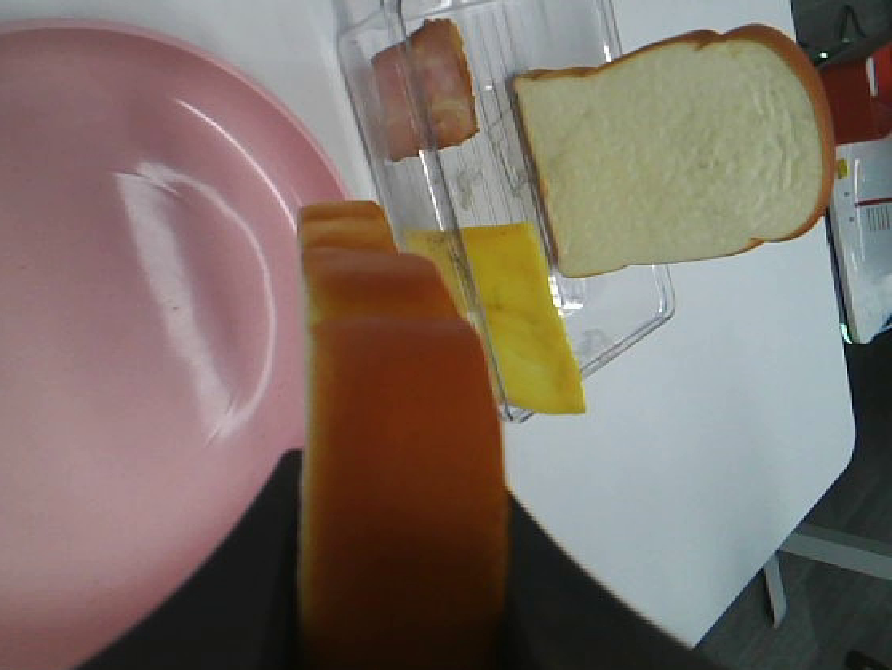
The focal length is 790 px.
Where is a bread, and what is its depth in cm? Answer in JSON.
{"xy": [688, 149], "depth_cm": 36.1}
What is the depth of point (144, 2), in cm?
29.6
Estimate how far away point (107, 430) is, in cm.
28.5
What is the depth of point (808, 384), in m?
0.614
